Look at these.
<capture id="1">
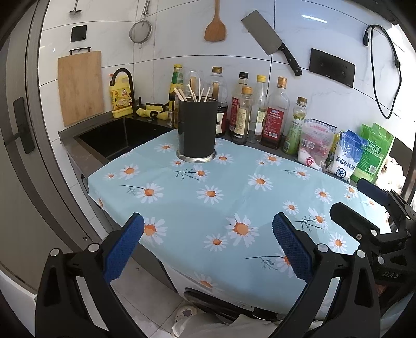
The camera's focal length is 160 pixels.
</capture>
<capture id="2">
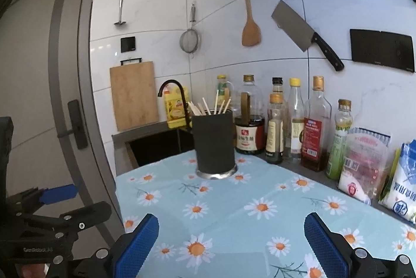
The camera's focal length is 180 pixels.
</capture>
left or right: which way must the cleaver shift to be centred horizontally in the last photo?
Left.
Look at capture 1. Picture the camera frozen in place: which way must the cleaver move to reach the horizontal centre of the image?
Left.
